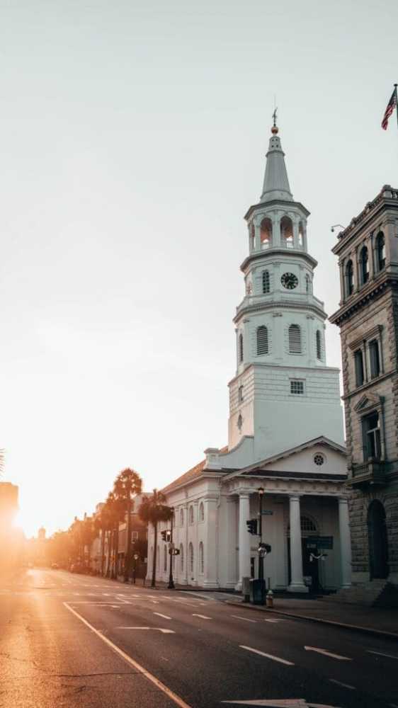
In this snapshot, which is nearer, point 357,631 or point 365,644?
point 365,644

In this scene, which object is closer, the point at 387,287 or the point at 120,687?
the point at 120,687

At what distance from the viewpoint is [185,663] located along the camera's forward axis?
1304 cm

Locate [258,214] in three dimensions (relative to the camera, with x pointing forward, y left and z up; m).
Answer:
(65.44, -5.47, 12.86)

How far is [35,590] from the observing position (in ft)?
143

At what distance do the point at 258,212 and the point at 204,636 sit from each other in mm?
51577

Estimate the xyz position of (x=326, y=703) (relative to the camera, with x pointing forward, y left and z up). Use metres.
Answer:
(9.80, -1.77, -4.84)

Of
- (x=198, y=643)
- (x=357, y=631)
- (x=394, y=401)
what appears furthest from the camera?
(x=394, y=401)

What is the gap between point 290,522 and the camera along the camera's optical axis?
2248 inches

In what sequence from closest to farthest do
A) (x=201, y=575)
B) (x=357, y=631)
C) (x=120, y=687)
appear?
(x=120, y=687) < (x=357, y=631) < (x=201, y=575)

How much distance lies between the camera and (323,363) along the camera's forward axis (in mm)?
62938

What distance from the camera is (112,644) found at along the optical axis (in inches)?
623

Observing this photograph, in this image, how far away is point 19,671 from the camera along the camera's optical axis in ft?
39.4

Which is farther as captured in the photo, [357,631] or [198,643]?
[357,631]

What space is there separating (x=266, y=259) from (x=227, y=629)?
47243 mm

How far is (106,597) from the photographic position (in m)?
37.0

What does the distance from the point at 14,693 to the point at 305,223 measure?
60.3 meters

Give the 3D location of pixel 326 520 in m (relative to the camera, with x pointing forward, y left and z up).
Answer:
(59.16, -10.68, -13.88)

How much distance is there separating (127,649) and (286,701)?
614 cm

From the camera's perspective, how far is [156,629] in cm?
1956

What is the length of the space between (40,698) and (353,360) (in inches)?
1187

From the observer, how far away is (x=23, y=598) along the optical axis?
34344 millimetres

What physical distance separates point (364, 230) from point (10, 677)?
30.5 m
